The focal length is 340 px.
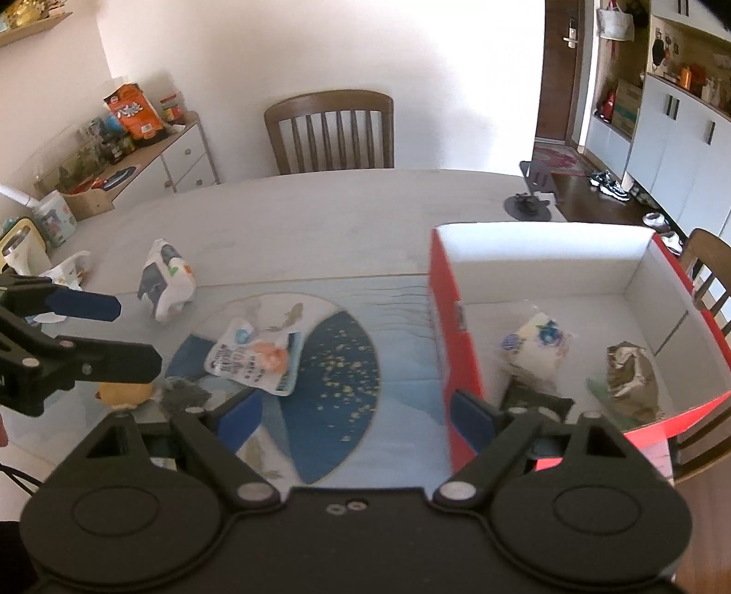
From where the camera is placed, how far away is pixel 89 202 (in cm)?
65.7

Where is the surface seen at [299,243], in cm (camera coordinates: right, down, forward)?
(-9.3, -7.7, 47.9)

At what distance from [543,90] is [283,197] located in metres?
2.765

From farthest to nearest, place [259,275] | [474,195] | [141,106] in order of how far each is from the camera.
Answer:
[141,106], [474,195], [259,275]

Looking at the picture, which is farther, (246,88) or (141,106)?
(246,88)

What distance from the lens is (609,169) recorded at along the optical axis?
2.052 m

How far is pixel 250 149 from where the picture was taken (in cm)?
120.8

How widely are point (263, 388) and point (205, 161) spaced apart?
118.7 centimetres

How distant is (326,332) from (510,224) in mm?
218

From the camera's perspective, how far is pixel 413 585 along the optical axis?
35 mm

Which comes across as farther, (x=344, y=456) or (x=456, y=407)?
(x=344, y=456)

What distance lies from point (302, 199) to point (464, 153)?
0.890 m

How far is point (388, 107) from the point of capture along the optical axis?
101.2 centimetres

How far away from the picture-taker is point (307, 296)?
405mm

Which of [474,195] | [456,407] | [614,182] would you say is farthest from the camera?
[614,182]

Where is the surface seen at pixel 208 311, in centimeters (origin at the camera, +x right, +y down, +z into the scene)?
(-19.8, 1.7, 40.3)

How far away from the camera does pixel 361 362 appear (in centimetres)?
33.7

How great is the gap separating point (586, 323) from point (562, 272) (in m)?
0.068

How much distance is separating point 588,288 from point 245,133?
1244 mm

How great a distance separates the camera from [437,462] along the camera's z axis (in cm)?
26.1

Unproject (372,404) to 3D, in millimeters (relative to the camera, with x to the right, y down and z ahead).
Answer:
(7, 98, 305)

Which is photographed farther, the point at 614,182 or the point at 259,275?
the point at 614,182

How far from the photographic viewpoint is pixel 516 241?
0.312 m
